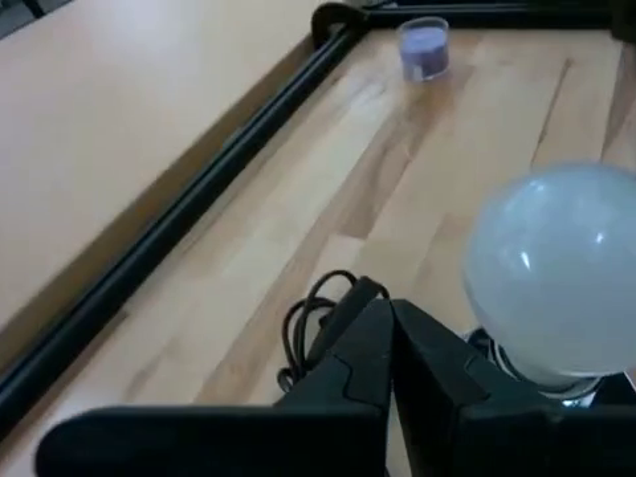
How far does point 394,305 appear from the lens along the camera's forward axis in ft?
0.329

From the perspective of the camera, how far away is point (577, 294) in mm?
100

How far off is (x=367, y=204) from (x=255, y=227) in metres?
0.092

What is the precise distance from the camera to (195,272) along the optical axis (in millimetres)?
331

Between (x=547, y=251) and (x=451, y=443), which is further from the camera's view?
(x=547, y=251)

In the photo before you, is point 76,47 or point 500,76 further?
point 76,47

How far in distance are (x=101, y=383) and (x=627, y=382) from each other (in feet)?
0.996

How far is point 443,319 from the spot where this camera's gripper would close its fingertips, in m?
0.155

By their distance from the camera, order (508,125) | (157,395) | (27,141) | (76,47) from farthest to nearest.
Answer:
(76,47) > (27,141) > (508,125) > (157,395)

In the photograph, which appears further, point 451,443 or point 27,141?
point 27,141

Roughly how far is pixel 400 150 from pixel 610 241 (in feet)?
0.909

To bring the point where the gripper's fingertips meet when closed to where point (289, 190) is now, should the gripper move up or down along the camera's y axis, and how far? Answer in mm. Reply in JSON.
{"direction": "up", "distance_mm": 61}

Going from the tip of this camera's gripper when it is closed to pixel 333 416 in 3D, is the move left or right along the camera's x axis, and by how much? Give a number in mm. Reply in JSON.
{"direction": "left", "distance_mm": 17}

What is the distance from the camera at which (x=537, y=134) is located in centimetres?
33.5

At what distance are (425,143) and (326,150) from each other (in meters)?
0.089

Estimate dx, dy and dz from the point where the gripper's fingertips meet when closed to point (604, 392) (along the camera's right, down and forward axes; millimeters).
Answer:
(117, 53, 82)

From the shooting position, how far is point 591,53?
0.393 m

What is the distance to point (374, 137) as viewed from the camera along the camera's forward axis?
15.29 inches

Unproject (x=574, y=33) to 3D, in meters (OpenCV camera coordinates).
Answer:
(0.266, -0.213, 0.424)

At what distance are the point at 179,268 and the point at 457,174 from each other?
0.747 feet

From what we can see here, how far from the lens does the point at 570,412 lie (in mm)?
34

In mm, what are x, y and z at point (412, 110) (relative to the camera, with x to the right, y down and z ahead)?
(90, -121, 401)

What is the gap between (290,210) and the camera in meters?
0.351

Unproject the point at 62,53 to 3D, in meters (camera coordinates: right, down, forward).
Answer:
(-0.431, -0.314, 0.760)

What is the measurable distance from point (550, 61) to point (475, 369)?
0.435 metres

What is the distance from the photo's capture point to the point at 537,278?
0.104m

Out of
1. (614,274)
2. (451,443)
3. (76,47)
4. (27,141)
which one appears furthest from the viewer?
(76,47)
